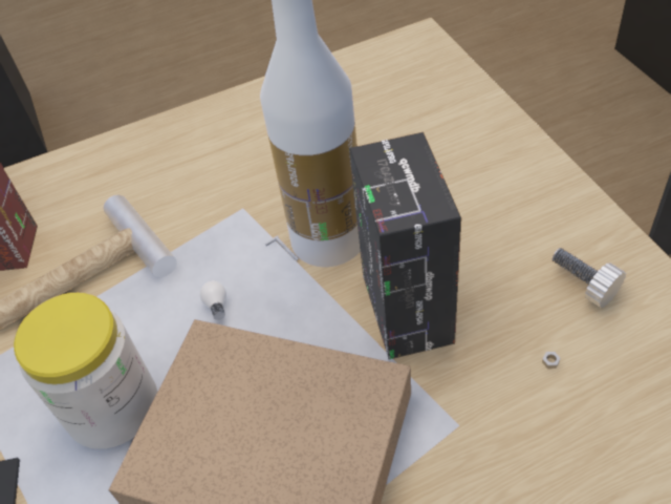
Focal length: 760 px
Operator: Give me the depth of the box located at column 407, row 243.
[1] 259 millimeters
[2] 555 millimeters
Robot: 2
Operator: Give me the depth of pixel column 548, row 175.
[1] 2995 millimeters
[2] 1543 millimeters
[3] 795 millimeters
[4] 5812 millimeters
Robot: 3
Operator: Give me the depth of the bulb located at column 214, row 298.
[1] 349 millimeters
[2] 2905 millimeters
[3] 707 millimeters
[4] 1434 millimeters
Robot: 3
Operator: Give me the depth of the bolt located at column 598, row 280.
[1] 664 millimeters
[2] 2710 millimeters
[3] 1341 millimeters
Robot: 1
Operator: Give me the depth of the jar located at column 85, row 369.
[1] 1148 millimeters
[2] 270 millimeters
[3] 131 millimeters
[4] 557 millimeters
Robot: 4
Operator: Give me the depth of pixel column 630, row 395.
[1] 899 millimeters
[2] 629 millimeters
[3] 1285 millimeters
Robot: 2
